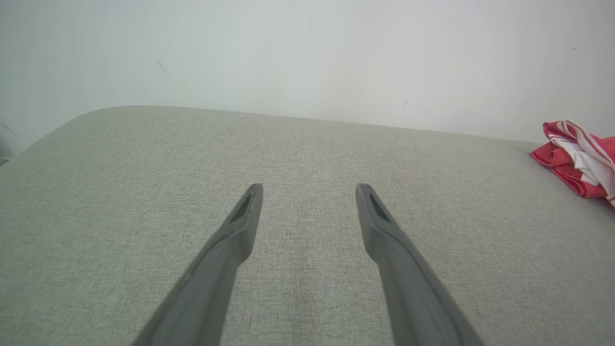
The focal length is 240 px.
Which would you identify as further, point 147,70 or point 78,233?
point 147,70

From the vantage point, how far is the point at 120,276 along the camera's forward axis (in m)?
0.16

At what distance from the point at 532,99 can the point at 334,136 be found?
0.62 meters

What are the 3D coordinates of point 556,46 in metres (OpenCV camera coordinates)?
(0.595, -0.283, 0.514)

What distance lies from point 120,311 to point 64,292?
45mm

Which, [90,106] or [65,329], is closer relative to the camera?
[65,329]

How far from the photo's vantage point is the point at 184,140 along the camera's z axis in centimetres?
29.8

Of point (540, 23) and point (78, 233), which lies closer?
point (78, 233)

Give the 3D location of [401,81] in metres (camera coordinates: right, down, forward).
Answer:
(0.227, -0.199, 0.545)

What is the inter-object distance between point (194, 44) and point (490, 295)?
59.7 centimetres

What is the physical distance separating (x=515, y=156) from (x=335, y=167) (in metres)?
0.34

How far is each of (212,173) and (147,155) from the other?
8.6cm

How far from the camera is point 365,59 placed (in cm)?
51.2

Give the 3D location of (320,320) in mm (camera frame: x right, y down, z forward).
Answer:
(10, 102, 153)

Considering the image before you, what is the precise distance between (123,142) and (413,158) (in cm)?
37.7

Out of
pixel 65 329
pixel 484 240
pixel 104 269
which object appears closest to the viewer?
pixel 65 329

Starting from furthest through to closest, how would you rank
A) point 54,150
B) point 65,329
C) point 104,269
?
1. point 54,150
2. point 104,269
3. point 65,329

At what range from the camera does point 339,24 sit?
47.2cm

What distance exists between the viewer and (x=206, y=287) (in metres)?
0.06

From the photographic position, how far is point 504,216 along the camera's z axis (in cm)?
24.8

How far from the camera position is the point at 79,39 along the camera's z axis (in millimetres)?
454

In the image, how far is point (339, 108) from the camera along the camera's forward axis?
0.57 m

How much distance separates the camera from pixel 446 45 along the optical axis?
50.5 cm
